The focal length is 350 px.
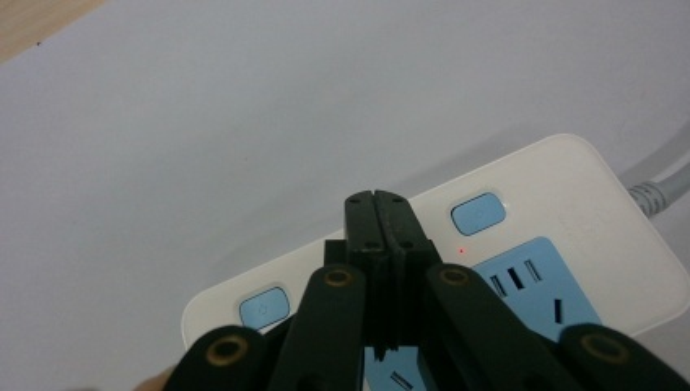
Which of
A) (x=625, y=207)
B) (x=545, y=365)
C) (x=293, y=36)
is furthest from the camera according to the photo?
(x=293, y=36)

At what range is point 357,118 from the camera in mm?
179

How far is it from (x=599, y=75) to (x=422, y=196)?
11.9cm

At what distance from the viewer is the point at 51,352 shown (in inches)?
6.35

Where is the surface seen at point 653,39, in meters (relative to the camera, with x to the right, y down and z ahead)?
(0.153, -0.077, 0.174)

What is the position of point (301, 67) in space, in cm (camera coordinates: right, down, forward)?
(-2.4, -7.0, 19.2)

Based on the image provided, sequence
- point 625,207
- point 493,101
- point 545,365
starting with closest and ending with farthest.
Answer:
point 545,365 < point 625,207 < point 493,101

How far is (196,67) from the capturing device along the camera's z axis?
0.201 m

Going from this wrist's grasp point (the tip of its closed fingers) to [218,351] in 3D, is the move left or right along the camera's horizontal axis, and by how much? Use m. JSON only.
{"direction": "left", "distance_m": 0.030}

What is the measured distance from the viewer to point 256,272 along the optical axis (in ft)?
0.430

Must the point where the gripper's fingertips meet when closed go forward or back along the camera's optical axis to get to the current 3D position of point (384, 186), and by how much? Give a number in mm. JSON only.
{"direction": "forward", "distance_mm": 53}

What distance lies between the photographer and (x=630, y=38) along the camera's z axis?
17.6 centimetres

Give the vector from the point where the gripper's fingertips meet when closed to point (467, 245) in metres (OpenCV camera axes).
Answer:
(0.033, 0.010, 0.010)

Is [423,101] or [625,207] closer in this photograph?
[625,207]

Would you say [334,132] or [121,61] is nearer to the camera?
[334,132]

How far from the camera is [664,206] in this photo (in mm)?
143

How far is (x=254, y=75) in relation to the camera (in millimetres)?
195

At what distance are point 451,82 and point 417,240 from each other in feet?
0.406

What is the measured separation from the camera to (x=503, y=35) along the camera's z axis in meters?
0.185

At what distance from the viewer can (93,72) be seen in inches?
8.24

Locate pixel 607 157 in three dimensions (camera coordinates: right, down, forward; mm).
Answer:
(119, -18, 159)

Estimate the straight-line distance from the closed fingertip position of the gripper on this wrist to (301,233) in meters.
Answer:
0.060

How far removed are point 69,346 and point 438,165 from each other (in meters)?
0.190

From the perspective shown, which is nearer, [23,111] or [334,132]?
[334,132]

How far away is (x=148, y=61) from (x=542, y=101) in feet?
0.712

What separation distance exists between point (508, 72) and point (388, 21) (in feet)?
0.230

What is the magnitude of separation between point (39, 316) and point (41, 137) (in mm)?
100
